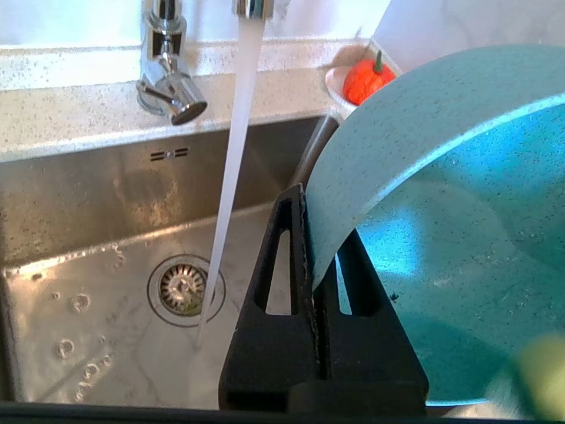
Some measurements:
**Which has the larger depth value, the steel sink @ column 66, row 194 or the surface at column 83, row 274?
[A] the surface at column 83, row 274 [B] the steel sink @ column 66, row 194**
A

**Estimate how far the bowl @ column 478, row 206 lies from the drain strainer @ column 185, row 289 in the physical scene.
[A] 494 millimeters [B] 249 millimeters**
A

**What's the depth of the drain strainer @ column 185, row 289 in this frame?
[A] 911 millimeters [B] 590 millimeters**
B

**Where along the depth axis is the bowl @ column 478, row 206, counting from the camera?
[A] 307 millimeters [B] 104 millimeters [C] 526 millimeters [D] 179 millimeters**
D

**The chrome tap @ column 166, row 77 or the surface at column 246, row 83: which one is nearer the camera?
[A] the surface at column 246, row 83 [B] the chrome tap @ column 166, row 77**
A

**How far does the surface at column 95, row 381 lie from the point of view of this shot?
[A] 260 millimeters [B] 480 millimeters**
B

